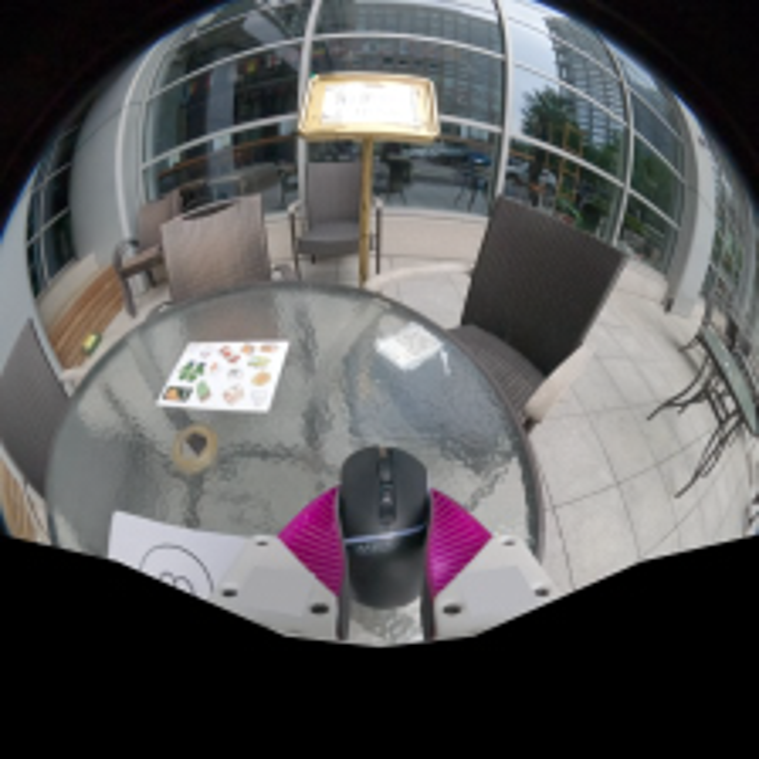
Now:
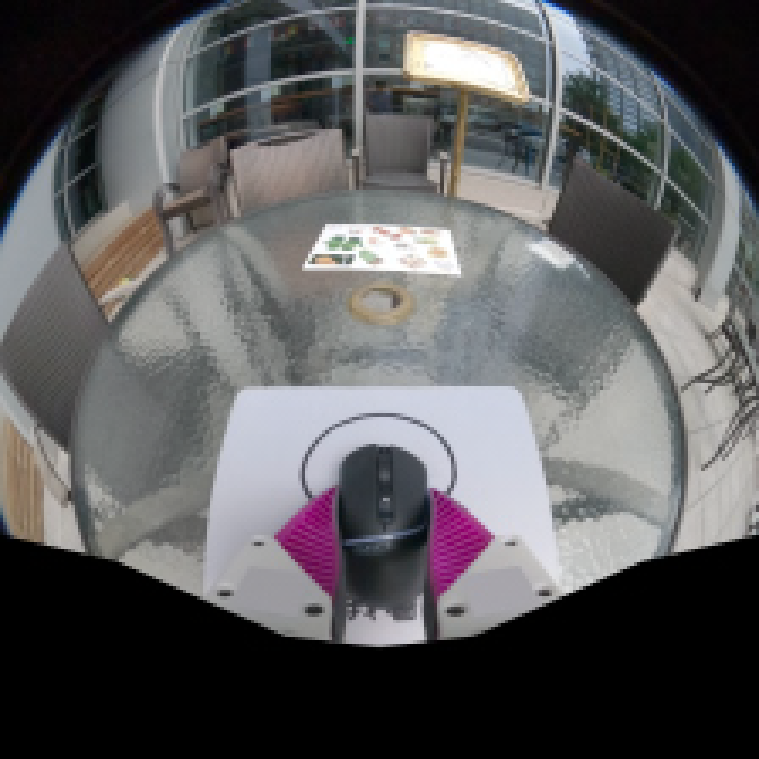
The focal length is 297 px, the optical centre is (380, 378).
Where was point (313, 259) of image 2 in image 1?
[166, 392]
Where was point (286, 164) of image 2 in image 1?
[209, 238]
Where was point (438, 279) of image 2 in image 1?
[246, 417]
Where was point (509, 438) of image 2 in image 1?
hidden
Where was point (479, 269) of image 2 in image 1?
[293, 397]
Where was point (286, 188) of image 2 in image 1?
[210, 263]
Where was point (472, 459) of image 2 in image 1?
hidden
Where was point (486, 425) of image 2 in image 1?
hidden
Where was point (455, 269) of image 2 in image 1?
[268, 401]
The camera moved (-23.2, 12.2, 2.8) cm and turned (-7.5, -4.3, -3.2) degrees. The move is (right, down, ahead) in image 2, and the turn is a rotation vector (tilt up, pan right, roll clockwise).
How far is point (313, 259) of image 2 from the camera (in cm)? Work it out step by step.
In image 1: (166, 392)
Lens distortion: too large to triangulate
Depth ≈ 39.5 cm
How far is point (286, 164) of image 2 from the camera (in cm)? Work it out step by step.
In image 1: (209, 238)
Lens distortion: too large to triangulate
Depth ≈ 95.3 cm
